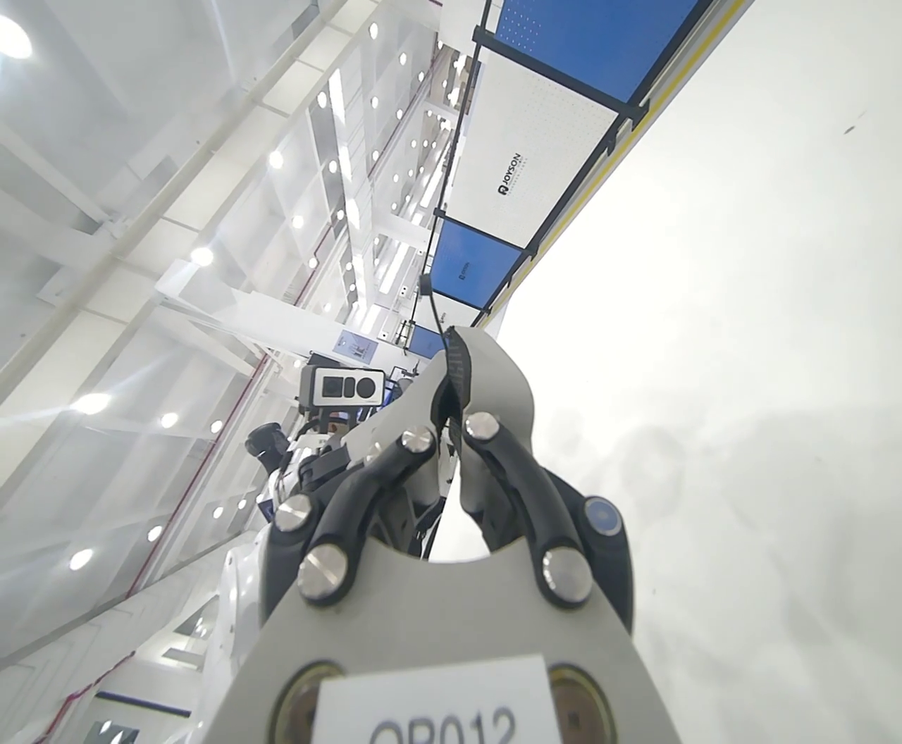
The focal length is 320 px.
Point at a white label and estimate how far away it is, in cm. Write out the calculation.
Position in the image: (499, 701)
Edge pixels: (318, 699), (551, 699)
Apparent size = 551 - 318 = 233 px
Actual size: about 3.5 cm
Depth = focal length * actual size / apparent size = 320 * 3.5 / 233 = 4.8 cm
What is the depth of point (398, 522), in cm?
8.4
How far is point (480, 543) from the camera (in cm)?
38.2
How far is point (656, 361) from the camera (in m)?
0.22
